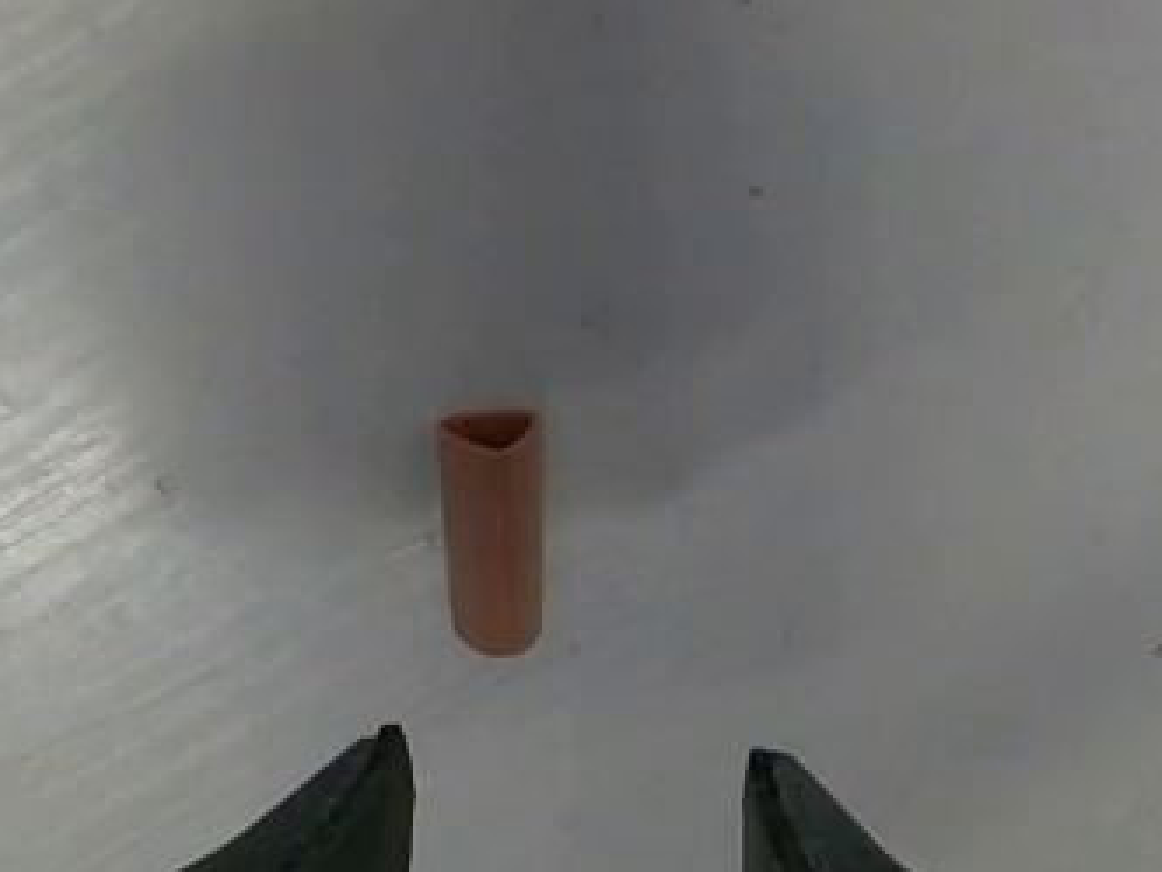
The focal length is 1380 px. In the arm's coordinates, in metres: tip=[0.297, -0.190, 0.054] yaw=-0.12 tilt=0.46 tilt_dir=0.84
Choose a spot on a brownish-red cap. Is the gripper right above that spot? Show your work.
Brownish-red cap: at (484, 446)
Going straight down, the gripper lands at: (514, 616)
Offset right in the picture ≈ -0.003 m
Offset up in the picture ≈ 0.023 m
Picture right, in the arm's axes = (cos(yaw), sin(yaw)) = (cos(-0.12), sin(-0.12)) = (0.993, -0.120)
Picture up, in the arm's axes = (-sin(yaw), cos(yaw)) = (0.120, 0.993)
Move = offset right × picture right + offset up × picture up = -0.003 × (0.993, -0.120) + 0.023 × (0.120, 0.993) = (0.000, 0.023) m
New position = tip + move = (0.297, -0.190) + (0.000, 0.023) = (0.297, -0.167) m
Distance to move = √(0.000² + 0.023²) = 0.023 m
Lined up (within 0.02 m)? 0.023 ≥ 0.02, so no
